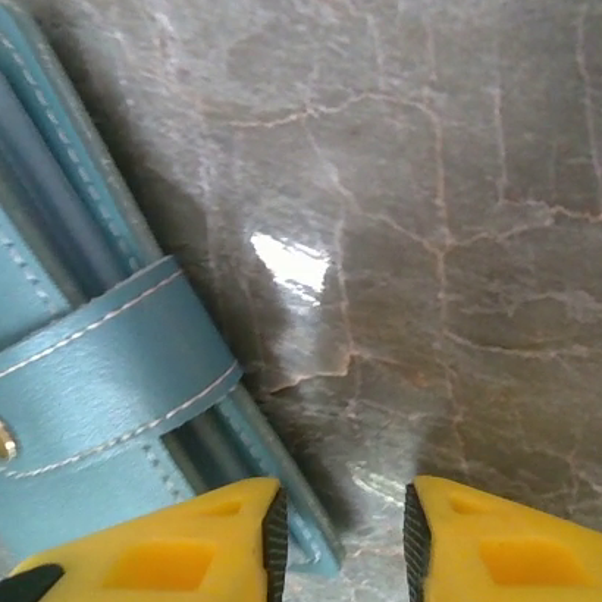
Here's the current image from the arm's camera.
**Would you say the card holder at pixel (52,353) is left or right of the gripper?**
Left

